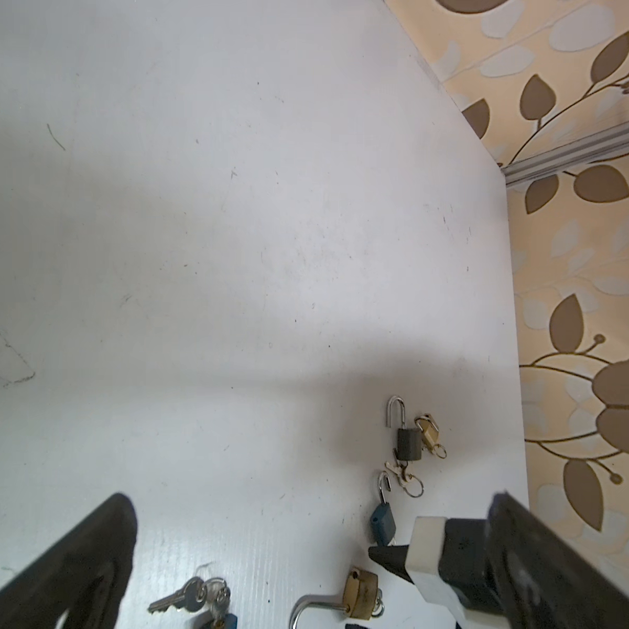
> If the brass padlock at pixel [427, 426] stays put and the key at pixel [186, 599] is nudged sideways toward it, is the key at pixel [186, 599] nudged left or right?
Right.
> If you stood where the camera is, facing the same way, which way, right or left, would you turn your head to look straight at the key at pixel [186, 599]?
Left.
